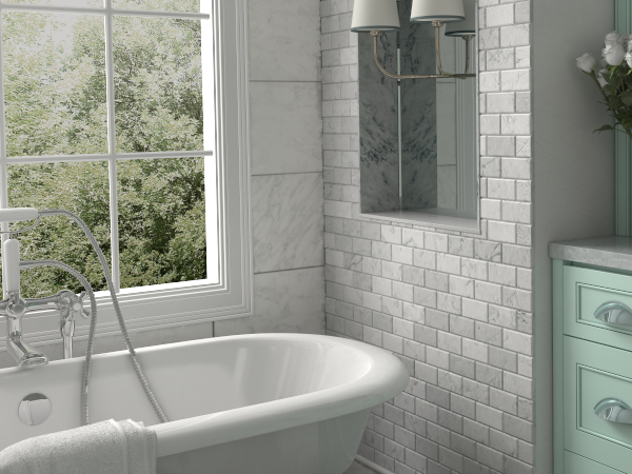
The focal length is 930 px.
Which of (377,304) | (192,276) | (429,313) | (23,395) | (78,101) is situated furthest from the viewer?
(192,276)

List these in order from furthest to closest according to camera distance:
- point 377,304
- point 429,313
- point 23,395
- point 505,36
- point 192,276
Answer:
point 192,276 > point 377,304 > point 429,313 > point 23,395 > point 505,36

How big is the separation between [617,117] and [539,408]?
0.91 meters

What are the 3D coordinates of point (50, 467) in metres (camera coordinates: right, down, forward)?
(-0.60, 0.52, 2.18)

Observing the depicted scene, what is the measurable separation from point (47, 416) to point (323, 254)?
1296 mm

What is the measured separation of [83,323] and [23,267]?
379 millimetres

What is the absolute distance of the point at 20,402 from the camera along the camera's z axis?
2.98 m

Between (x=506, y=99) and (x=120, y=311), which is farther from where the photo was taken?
(x=120, y=311)

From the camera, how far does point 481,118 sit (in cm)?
293

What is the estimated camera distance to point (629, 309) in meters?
2.59

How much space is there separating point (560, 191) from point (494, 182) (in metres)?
0.21

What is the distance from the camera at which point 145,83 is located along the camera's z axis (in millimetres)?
8671

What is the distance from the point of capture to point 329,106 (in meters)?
3.72

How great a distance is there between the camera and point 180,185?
352 inches

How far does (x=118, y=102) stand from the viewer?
8.56 m

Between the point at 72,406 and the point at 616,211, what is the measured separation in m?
1.85

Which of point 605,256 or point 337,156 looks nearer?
point 605,256

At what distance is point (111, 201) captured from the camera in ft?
11.2

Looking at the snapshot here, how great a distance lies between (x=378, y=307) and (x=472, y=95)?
0.87 meters

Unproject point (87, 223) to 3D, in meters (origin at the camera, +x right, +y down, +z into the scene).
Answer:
(-2.06, -0.12, 8.54)

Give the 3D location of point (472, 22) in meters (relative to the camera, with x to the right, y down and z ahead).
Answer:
(0.55, -0.75, 3.20)

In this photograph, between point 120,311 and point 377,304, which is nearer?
point 120,311

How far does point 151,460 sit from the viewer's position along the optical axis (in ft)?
7.63
